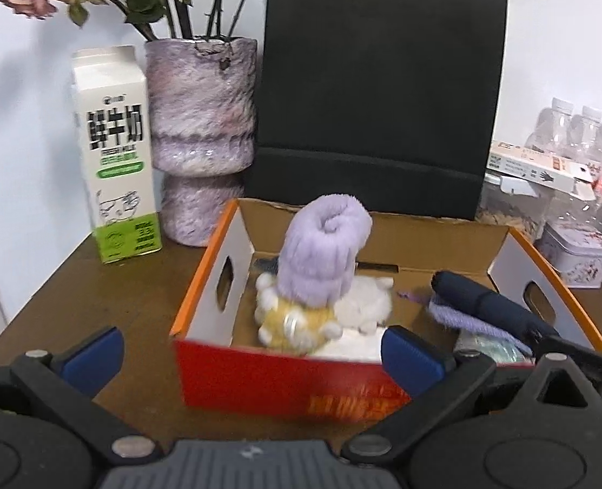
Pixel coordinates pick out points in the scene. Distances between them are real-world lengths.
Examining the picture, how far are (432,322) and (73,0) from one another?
45.8 centimetres

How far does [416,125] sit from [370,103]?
52 mm

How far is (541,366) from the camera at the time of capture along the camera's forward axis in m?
0.086

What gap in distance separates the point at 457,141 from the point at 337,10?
7.10 inches

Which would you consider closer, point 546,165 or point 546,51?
point 546,165

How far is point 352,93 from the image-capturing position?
0.383 metres

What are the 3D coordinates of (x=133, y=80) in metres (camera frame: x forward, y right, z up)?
(0.349, -0.162, 0.162)

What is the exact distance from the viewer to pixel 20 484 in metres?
0.041

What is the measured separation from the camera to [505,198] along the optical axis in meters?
0.436

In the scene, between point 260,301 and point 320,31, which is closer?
point 260,301

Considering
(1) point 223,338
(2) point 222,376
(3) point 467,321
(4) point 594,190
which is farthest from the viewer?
(4) point 594,190

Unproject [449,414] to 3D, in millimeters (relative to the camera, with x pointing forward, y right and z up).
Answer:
(74, 31, -35)

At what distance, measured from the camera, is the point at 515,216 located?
448 millimetres

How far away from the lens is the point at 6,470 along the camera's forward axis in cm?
4.2

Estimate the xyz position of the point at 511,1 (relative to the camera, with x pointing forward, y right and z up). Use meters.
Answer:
(0.411, 0.292, 0.313)

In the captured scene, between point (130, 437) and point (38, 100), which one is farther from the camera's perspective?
point (38, 100)

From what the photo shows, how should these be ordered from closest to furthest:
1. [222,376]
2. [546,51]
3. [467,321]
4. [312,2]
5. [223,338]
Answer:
[222,376] → [467,321] → [223,338] → [312,2] → [546,51]

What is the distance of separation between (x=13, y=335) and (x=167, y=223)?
227 millimetres

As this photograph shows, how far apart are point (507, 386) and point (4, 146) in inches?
28.20

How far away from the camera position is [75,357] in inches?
3.92

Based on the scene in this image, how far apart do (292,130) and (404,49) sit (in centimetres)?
14.3

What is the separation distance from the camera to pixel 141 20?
33.5 cm

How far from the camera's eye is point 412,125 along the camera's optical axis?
39.3 centimetres
